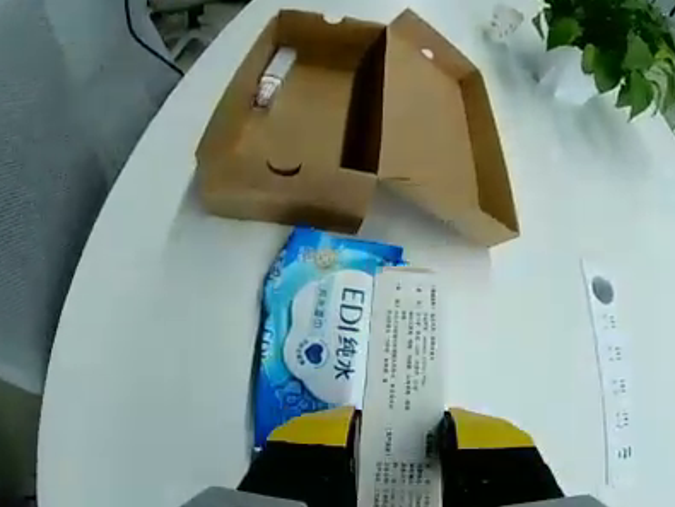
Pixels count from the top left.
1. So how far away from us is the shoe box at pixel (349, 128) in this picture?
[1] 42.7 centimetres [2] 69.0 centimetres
1
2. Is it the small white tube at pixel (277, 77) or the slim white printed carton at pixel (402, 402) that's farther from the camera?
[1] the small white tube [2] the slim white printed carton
1
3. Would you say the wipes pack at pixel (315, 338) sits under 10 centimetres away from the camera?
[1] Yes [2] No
2
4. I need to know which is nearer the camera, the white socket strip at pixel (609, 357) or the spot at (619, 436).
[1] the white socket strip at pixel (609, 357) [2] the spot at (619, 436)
2
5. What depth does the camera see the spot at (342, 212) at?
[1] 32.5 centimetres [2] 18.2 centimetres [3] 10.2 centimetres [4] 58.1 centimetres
1
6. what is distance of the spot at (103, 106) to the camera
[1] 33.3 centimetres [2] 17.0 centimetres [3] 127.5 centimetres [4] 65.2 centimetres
1
